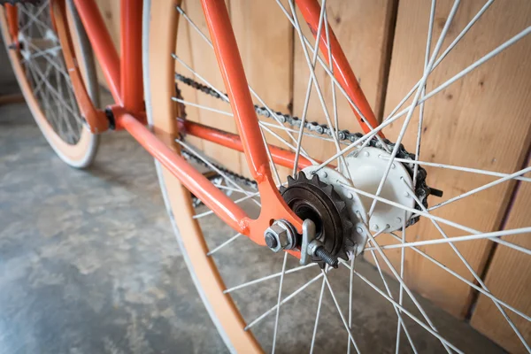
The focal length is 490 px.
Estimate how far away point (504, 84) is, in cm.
36.5
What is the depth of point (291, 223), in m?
0.304
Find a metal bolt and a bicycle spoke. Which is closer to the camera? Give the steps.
Metal bolt: at (322, 253), depth ~ 28.9 cm
Bicycle spoke: at (220, 93), depth ~ 40.7 cm
Comparison: 28.9 < 40.7
Answer: metal bolt
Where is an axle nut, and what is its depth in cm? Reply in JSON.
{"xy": [280, 236], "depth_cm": 30.1}
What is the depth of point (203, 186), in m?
0.368
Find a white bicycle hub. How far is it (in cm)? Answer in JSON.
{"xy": [345, 205], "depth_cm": 30.2}
